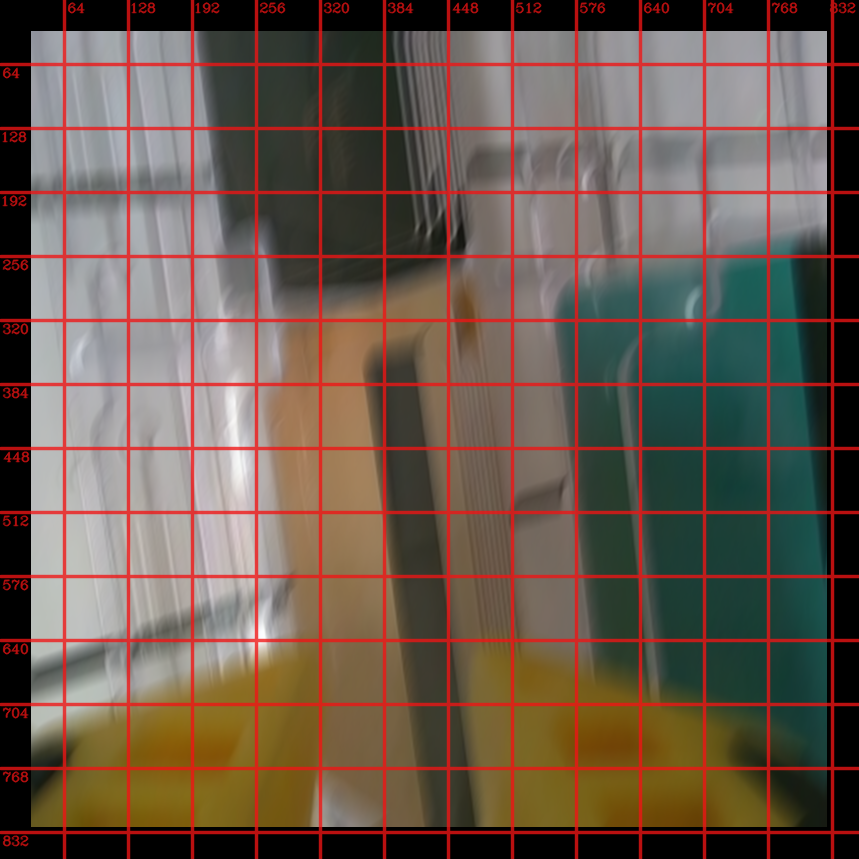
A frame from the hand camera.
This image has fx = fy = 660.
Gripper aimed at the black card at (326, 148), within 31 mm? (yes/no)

no

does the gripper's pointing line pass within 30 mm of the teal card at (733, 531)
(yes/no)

no

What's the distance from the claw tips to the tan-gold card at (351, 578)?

The fingertips are 26 mm from the tan-gold card at (351, 578).

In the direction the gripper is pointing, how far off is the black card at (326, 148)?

Something like 42 mm.

